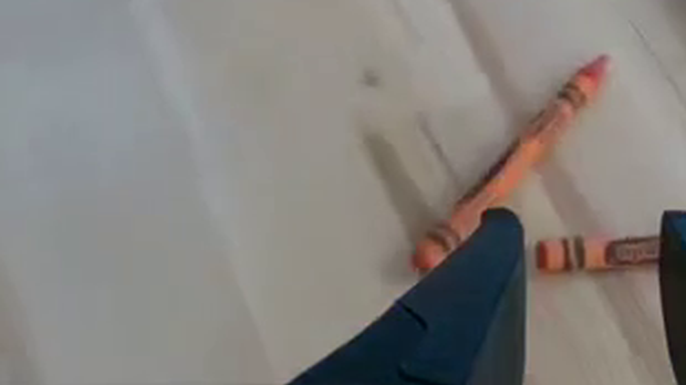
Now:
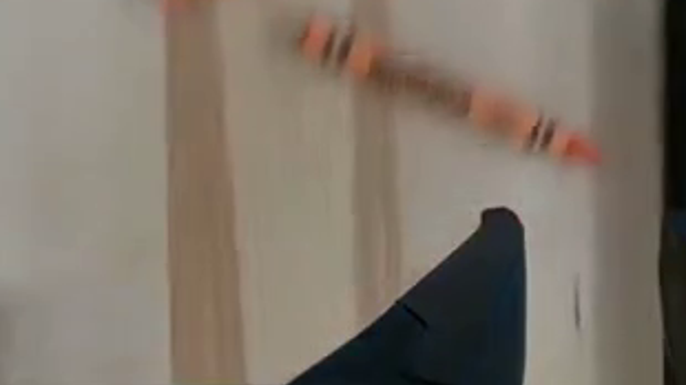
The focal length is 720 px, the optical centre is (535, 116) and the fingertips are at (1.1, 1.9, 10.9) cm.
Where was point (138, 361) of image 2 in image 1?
out of view
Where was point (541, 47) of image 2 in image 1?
out of view
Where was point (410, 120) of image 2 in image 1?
[652, 285]
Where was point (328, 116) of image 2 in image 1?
[590, 313]
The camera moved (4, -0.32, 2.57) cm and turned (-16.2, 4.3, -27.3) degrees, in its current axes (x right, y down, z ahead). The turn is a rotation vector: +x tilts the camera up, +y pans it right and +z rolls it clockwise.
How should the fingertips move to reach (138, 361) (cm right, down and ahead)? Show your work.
In image 1: out of view, so can't triangulate
Depth by eye ≈ 16.8 cm
Right of the camera ≈ -9.4 cm
Down from the camera ≈ 5.8 cm
From the fingertips = (right, down, depth) − fingertips = (-9.4, 5.8, 16.8) − (1.1, 1.9, 10.9) = (-10.5, 3.9, 5.9) cm
Between the fingers? no
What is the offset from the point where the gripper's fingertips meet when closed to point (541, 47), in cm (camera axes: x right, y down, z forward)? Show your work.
In image 1: out of view, so can't triangulate
Depth by eye ≈ 21.0 cm
Right of the camera = (x − centre x) × depth / focal length = (541 − 535) × 21.0 / 720 = 0.2 cm
Down from the camera = (y − centre y) × depth / focal length = (47 − 116) × 21.0 / 720 = -2.0 cm
From the fingertips = (right, down, depth) − fingertips = (0.2, -2.0, 21.0) − (1.1, 1.9, 10.9) = (-0.9, -3.9, 10.1) cm
Between the fingers? no
